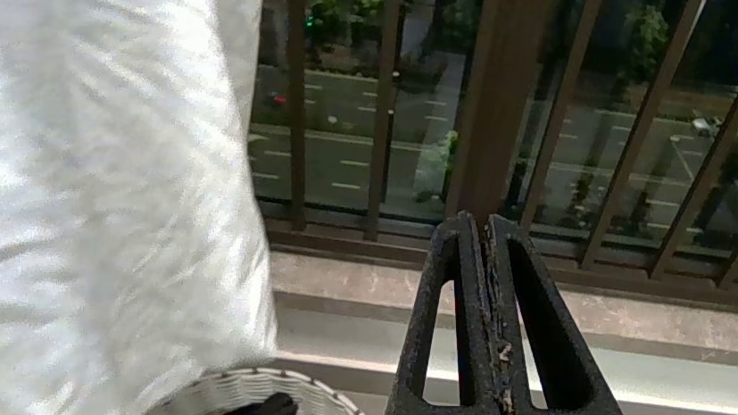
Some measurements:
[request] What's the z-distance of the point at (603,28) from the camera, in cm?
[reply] 76.3cm, roughly.
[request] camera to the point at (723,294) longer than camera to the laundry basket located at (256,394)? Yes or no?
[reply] Yes
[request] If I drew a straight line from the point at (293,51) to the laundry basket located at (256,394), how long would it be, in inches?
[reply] Roughly 18.9in in a straight line.
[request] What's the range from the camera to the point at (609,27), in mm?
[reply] Estimated at 759mm.
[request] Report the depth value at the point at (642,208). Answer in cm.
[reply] Close to 91.8cm.
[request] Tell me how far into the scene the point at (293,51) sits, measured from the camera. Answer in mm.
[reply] Roughly 854mm.
